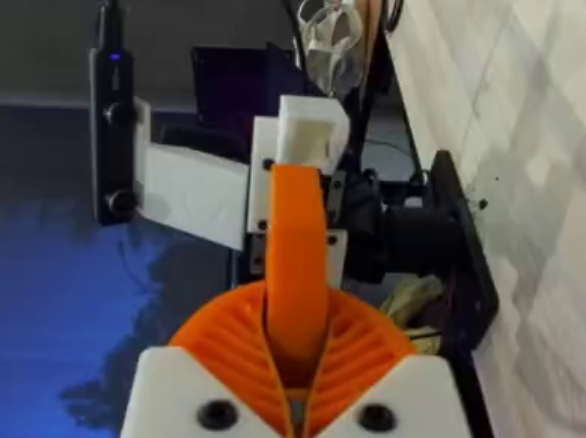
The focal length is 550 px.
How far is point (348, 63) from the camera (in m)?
1.495
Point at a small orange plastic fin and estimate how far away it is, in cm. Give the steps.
Pixel: (296, 318)
Opposite edges: (265, 276), (324, 276)
Apparent span = 324 - 265 = 59 px
Real span ~ 1.9 cm
Depth = focal length * real span / apparent span = 550 * 1.9 / 59 = 17.7 cm
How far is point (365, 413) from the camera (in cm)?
14.3
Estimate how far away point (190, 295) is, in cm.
278.3
